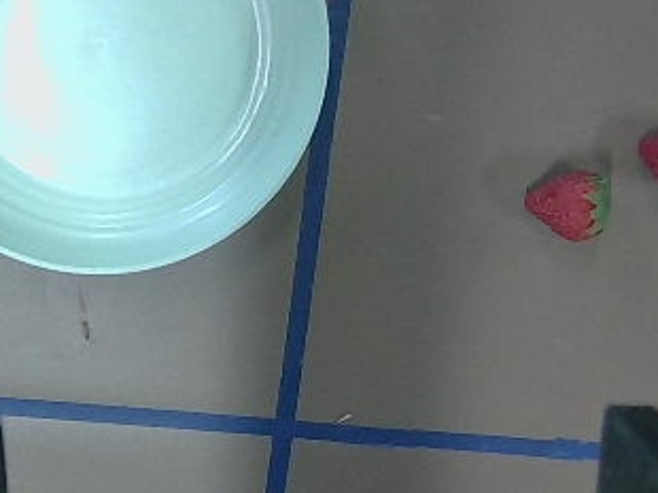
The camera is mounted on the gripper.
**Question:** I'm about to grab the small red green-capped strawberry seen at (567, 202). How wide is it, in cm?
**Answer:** 3.6

